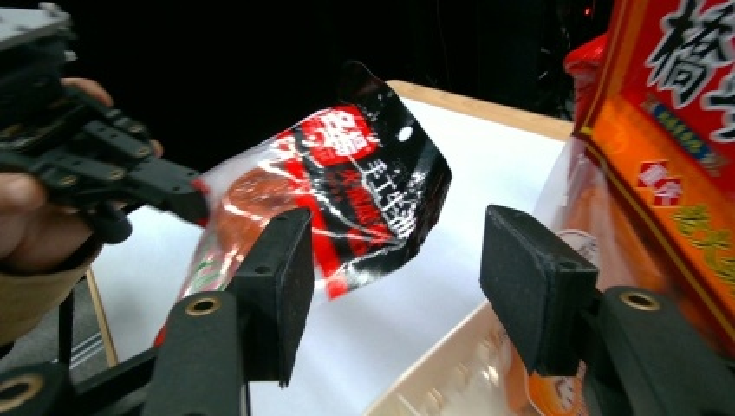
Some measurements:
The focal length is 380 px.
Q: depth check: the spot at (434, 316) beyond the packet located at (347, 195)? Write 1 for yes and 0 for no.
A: 1
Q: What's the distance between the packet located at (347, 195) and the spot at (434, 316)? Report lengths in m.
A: Around 0.182 meters, point to point.
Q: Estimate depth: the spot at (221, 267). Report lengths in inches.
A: The spot at (221, 267) sits about 6.2 inches away.
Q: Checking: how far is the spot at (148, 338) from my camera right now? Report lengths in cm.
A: Roughly 34.9 centimeters.
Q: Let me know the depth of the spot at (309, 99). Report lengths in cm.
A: That's 137.6 centimeters.
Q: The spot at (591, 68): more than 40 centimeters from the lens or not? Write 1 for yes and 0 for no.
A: 0
